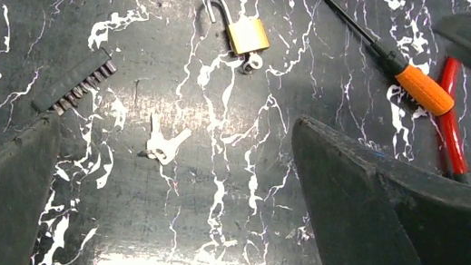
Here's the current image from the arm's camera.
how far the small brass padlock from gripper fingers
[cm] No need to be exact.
It's 25 cm.

